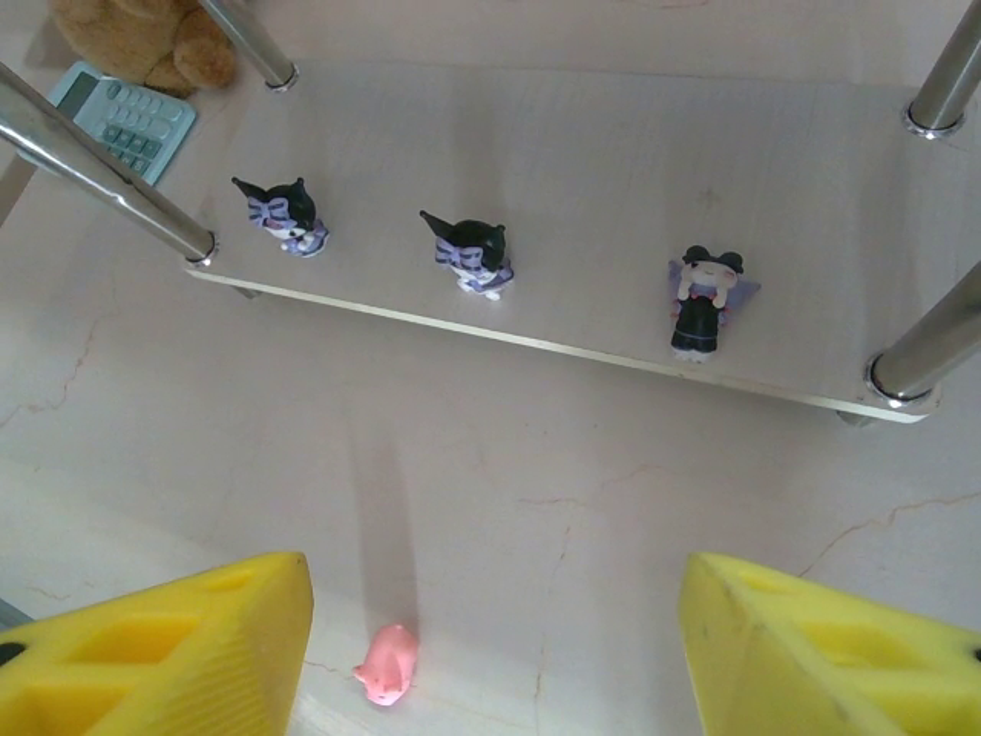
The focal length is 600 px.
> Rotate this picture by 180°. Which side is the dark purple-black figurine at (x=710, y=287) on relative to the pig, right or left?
Left.
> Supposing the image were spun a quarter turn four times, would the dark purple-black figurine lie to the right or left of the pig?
Right.
